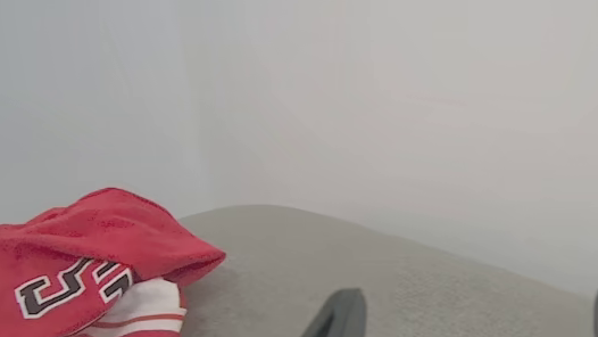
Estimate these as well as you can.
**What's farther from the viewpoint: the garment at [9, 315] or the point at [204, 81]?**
the point at [204, 81]

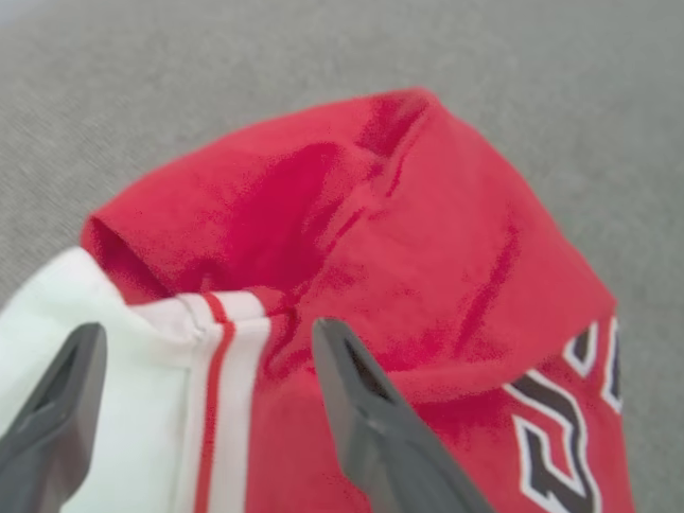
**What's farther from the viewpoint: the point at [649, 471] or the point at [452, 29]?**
the point at [452, 29]

